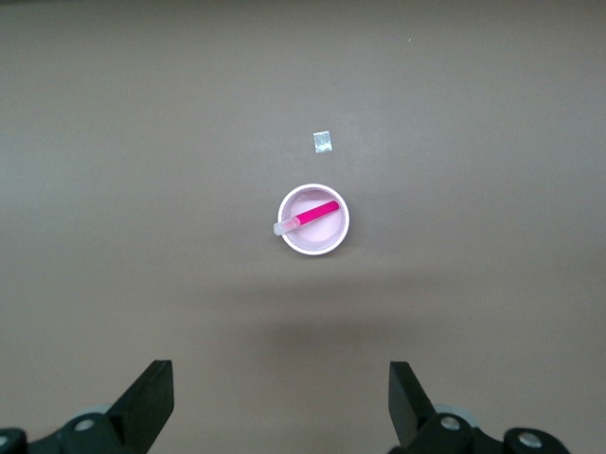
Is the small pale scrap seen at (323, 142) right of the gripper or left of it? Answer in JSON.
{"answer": "right"}
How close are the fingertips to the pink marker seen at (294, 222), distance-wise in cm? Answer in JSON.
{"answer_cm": 34.9}
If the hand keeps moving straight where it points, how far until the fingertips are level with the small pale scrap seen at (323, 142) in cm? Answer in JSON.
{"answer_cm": 38.7}
